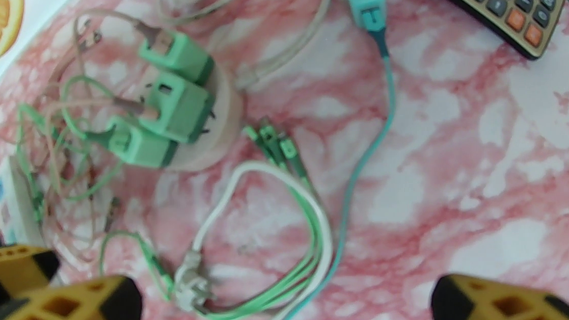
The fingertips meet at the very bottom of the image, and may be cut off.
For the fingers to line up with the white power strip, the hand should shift 356 mm to the left.
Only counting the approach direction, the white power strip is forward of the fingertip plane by 178 mm.
